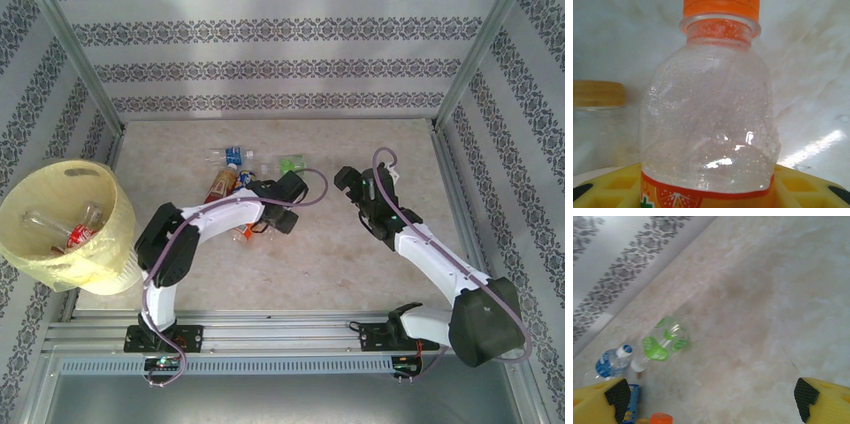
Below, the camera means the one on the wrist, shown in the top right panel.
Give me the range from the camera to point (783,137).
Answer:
approximately 134 millimetres
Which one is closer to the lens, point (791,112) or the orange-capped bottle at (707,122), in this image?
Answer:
the orange-capped bottle at (707,122)
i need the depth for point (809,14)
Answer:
approximately 125 millimetres
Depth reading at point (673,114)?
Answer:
approximately 70 millimetres
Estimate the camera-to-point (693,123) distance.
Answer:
approximately 66 millimetres
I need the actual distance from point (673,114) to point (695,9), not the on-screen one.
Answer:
approximately 50 millimetres
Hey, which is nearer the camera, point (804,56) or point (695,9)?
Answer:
point (695,9)
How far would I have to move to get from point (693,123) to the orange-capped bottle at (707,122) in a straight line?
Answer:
approximately 5 millimetres
